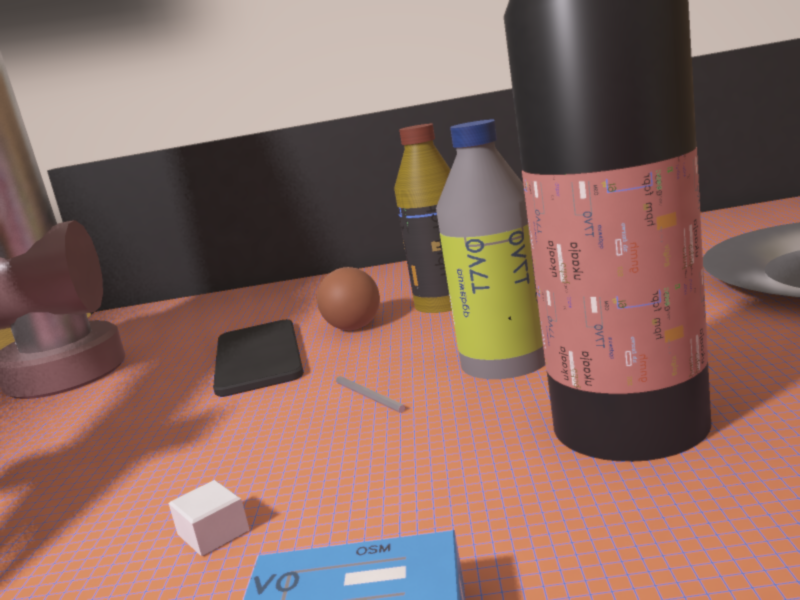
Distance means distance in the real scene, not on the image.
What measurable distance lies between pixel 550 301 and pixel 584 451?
0.086 m

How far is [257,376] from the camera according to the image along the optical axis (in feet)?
1.938

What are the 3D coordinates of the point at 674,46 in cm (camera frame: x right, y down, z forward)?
(12.6, -11.6, 34.5)

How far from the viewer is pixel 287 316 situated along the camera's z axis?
0.761 meters

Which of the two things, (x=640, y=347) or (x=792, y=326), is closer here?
(x=640, y=347)

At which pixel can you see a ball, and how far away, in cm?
(348,298), 65.3 cm

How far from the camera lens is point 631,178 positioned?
0.354 m

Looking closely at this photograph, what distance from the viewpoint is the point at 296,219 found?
0.895 metres

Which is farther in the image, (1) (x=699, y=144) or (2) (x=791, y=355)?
(1) (x=699, y=144)

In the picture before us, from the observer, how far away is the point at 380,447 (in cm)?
46.2

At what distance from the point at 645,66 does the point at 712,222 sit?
1.770 feet

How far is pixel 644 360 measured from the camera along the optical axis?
1.251 ft

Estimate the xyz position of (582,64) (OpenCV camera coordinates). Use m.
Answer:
(0.083, -0.107, 0.343)

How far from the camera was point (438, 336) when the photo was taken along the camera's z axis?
63.2cm

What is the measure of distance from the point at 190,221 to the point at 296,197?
0.130 metres

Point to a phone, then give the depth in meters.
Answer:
(256,358), 0.631 meters

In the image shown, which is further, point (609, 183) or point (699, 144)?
point (699, 144)

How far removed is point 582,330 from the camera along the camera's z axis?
1.271ft

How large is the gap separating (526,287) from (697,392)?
148 mm
